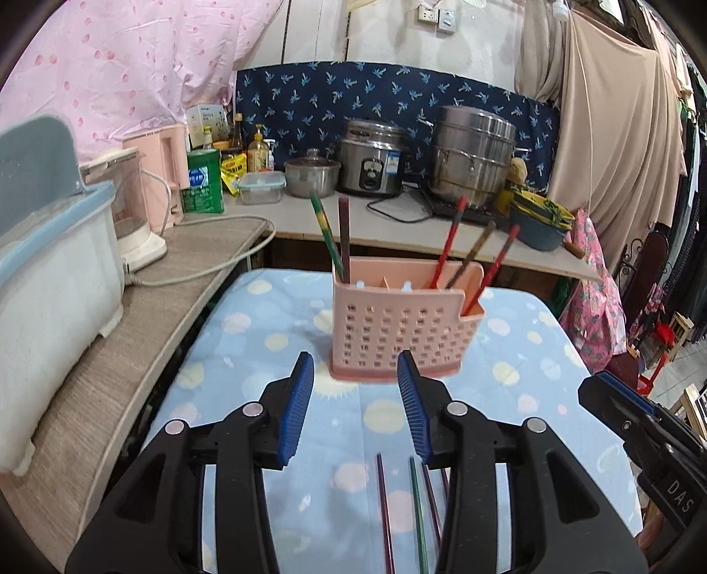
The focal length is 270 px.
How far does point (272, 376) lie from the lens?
1.079 feet

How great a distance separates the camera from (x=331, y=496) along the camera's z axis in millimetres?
210

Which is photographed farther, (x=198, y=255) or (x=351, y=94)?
(x=351, y=94)

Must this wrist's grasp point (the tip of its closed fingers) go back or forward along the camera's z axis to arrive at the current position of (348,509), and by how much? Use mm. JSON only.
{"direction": "forward", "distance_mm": 69}

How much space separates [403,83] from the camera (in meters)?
0.84

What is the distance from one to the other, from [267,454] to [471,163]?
82.9 centimetres

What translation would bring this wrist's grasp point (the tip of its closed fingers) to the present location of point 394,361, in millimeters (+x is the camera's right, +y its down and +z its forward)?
(49, 58, 191)

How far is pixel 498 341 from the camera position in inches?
16.25

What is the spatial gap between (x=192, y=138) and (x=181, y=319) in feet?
2.77

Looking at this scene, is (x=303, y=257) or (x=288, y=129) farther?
(x=288, y=129)

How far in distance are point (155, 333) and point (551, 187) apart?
136.8cm

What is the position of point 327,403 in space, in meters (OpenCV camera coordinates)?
(-0.033, 0.141, 0.304)

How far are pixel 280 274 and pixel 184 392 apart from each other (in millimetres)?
303

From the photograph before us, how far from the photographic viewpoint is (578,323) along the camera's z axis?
2.448 ft

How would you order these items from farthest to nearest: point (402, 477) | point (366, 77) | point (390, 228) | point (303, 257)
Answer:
point (366, 77)
point (303, 257)
point (390, 228)
point (402, 477)

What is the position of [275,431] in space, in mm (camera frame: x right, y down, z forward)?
(-23, 43, 69)

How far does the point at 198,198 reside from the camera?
593 millimetres

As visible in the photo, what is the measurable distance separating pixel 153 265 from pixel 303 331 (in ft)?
1.03

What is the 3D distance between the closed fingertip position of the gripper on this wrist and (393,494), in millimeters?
200

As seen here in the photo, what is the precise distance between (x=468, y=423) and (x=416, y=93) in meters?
1.16

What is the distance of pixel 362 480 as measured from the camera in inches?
8.98

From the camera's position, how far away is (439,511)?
0.20 meters

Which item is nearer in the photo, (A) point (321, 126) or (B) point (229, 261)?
(B) point (229, 261)

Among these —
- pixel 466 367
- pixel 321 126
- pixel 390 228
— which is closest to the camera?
pixel 466 367

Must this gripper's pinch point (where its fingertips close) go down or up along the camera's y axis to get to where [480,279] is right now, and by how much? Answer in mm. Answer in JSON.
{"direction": "up", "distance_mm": 43}

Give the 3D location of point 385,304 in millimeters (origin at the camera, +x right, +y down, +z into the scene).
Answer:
(31, 19, 272)

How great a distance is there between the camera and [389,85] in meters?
0.86
